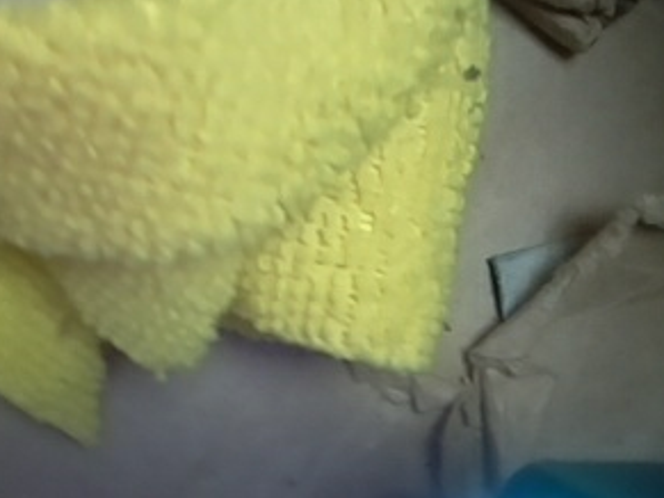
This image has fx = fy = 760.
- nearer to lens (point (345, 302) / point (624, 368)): Point (345, 302).
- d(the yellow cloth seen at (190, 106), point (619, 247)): 7.0 cm.
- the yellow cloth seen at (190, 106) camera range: 5.5 cm.
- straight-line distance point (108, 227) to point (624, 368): 8.3 cm.
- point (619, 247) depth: 10.6 cm.
